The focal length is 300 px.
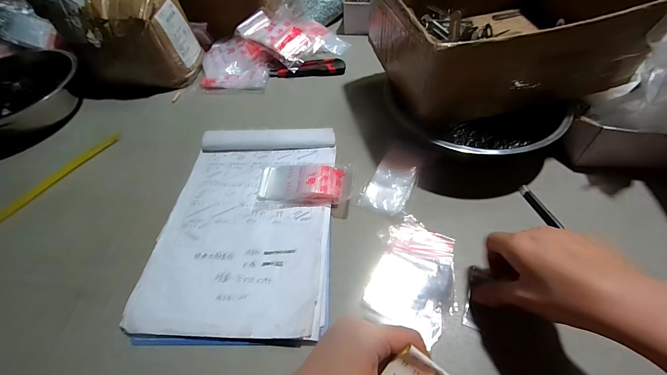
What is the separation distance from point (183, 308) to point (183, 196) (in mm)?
161

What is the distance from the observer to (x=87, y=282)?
369mm

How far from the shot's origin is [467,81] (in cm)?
34.6

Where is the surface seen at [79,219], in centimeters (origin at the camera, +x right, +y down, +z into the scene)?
(-36.9, 4.6, 43.5)

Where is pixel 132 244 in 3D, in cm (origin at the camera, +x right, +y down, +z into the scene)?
(-26.7, 7.5, 39.7)

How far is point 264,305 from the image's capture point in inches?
12.87

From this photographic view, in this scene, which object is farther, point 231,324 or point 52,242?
point 52,242

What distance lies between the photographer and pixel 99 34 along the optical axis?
0.513 meters

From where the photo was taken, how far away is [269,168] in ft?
1.446

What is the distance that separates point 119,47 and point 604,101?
0.769 m

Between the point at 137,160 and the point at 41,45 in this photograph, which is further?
the point at 41,45

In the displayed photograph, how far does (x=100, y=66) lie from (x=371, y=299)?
0.634 m

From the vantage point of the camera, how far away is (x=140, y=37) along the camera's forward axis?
510mm

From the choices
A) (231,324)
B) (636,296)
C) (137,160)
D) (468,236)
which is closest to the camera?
(636,296)

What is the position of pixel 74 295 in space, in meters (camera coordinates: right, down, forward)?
(-0.309, 0.129, 0.358)

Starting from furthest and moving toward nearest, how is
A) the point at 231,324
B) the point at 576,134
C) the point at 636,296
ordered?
the point at 576,134 → the point at 231,324 → the point at 636,296

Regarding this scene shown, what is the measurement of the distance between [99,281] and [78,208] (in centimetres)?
14.7

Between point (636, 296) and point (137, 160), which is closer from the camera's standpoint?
point (636, 296)

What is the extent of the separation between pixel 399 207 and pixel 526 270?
6.63 inches

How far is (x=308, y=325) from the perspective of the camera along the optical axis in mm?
307

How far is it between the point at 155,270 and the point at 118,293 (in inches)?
1.77

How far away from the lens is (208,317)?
321 millimetres

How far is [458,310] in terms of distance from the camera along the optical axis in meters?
0.319
